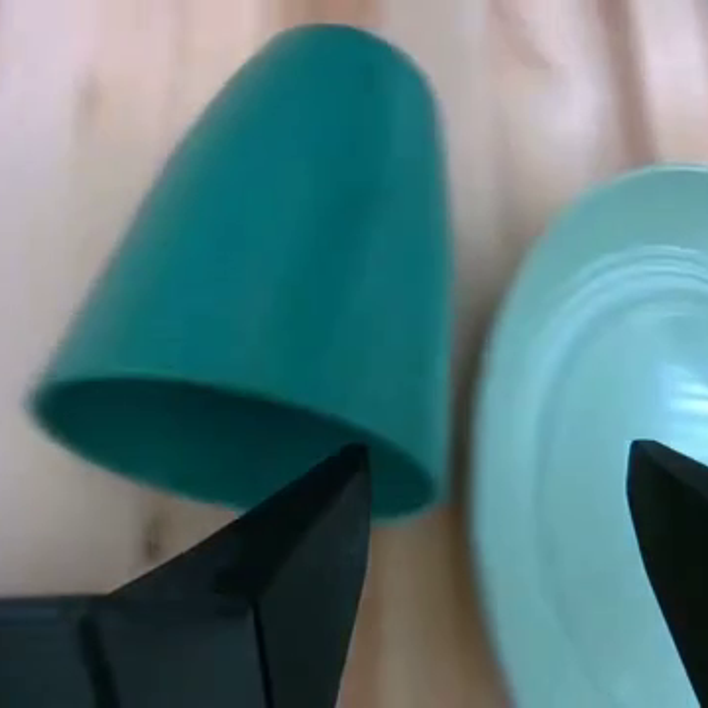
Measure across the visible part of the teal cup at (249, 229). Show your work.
Actual size ≈ 10.5 cm
Endpoints: (234, 505), (260, 52)
Size in pixels = sqrt((260 - 234)^2 + (505 - 52)^2) = 454 px
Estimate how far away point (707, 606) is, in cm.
8.1
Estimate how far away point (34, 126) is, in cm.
16.4
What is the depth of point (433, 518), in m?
0.181
